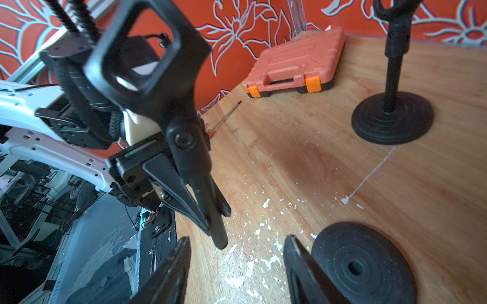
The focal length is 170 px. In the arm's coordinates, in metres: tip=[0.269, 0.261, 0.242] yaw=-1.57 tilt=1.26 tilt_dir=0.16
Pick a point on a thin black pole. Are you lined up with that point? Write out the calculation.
Thin black pole: at (394, 63)
Spot straight below the gripper: (313, 292)
Gap right in the picture ≈ 0.200 m
Gap up in the picture ≈ 0.223 m
Picture right, in the arm's axes = (cos(yaw), sin(yaw)) = (cos(-1.57), sin(-1.57)) = (0.001, -1.000)
Picture up, in the arm's axes = (-sin(yaw), cos(yaw)) = (1.000, 0.001)
Move = gap right × picture right + gap up × picture up = 0.200 × (0.001, -1.000) + 0.223 × (1.000, 0.001) = (0.223, -0.200) m
Goal = tip + move = (0.269, 0.261) + (0.223, -0.200) = (0.492, 0.061) m
Length of the move = √(0.223² + (-0.200)²) = 0.300 m
Lined up (within 0.02 m)? 0.300 ≥ 0.02, so no
